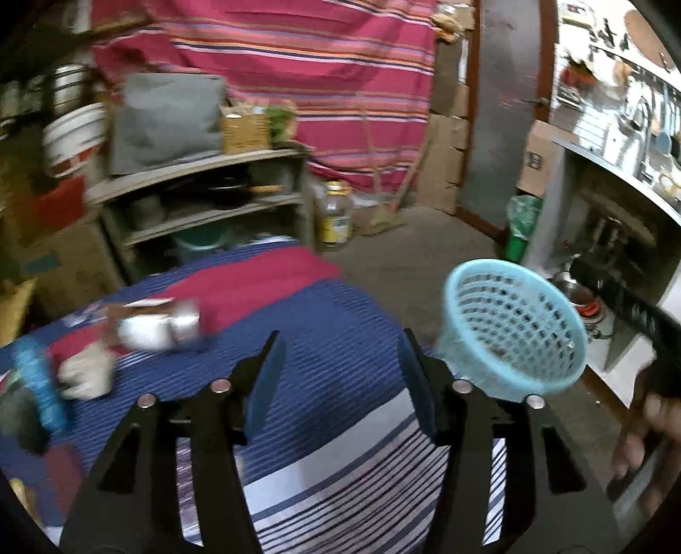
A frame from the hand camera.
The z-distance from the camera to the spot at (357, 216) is 151.7 cm.
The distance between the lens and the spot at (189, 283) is 31.4 cm.
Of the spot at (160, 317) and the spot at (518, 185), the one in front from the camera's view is the spot at (160, 317).
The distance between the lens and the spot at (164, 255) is 91.4 cm.
